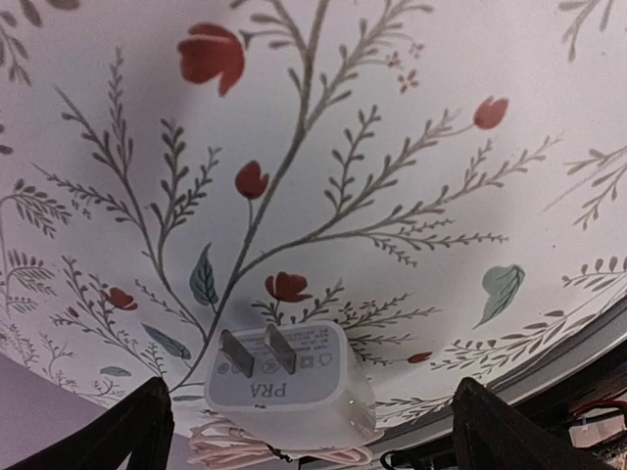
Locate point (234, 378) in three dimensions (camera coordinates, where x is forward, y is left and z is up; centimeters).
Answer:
(8.5, 2.1, -4.1)

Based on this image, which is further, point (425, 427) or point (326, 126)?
point (425, 427)

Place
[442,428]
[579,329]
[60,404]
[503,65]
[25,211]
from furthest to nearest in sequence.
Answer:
[60,404]
[442,428]
[579,329]
[25,211]
[503,65]

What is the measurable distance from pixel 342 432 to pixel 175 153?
3.43 inches

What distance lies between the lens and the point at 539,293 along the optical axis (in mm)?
83

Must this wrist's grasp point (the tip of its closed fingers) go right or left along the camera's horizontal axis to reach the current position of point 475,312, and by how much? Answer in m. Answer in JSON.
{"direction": "right", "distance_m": 0.049}

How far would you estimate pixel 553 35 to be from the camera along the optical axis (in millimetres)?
40

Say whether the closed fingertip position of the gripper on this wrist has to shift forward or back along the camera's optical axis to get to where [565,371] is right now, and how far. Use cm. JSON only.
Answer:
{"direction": "forward", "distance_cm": 3.1}

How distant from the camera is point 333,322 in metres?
0.090

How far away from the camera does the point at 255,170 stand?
6.2 centimetres

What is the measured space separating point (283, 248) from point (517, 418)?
2.88 inches

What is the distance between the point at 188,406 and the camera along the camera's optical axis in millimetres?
156

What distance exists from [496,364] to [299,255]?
3.83 inches

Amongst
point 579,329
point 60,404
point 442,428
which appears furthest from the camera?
point 60,404

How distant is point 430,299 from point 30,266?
13.1 cm

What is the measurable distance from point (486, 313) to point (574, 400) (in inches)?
4.75

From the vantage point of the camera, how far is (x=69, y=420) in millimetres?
192

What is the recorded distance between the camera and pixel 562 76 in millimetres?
45

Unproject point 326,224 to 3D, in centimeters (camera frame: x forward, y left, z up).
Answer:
(7.0, -0.3, 0.1)

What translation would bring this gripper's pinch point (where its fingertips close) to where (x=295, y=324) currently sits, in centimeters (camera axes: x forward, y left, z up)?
(0.1, 0.5, 2.5)

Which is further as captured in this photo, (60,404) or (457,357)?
(60,404)

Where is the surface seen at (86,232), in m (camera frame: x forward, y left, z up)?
(0.076, 0.060, -0.001)

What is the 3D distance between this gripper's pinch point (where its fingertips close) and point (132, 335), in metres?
0.070

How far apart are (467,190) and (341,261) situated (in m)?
0.033

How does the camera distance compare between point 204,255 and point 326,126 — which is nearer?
point 326,126

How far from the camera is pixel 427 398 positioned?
0.132 m

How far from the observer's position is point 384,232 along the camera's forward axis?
71 millimetres
